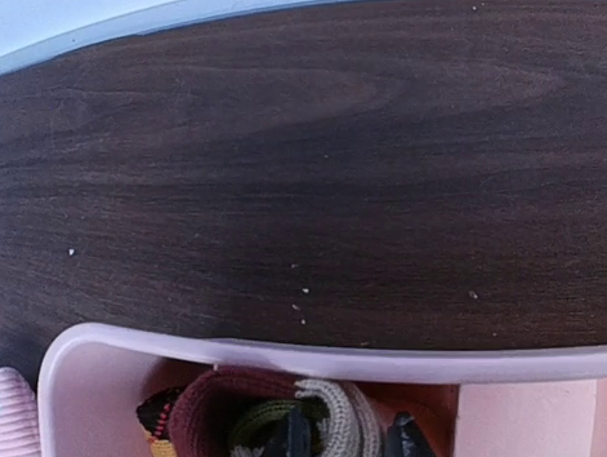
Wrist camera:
depth order the pink tray near (x=129, y=347) vs point (x=146, y=72) - farther ... Point (x=146, y=72).
depth order point (x=346, y=187) vs point (x=168, y=167) - farther ... Point (x=168, y=167).
depth order point (x=371, y=116) vs point (x=31, y=336) - farther ... Point (x=31, y=336).
depth order point (x=132, y=296) vs point (x=513, y=17) - farther ... Point (x=132, y=296).
straight-line distance the pink tray near (x=129, y=347) to point (x=146, y=72) ... 18.0 cm.
Euclidean point (x=371, y=116)–point (x=168, y=167) ... 10.6 cm.
point (x=31, y=336) to point (x=513, y=17) straight line ... 32.4 cm.
